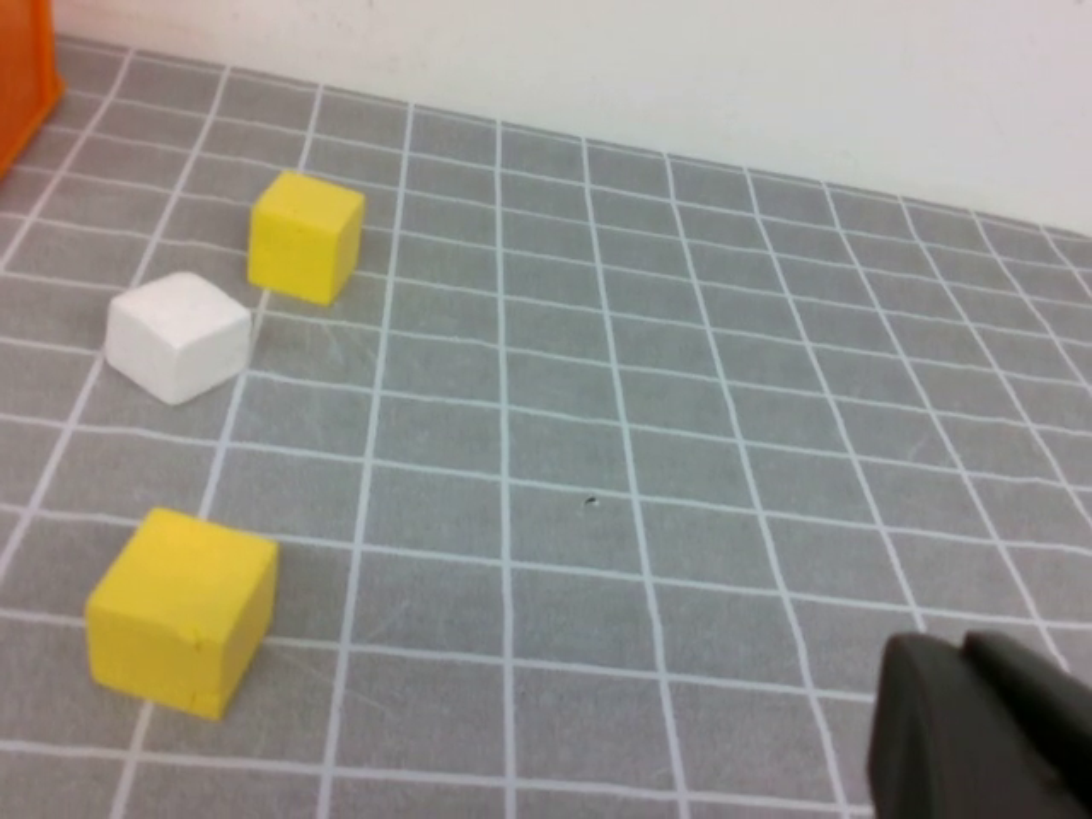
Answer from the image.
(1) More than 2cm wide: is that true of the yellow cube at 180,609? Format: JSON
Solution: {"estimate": true}
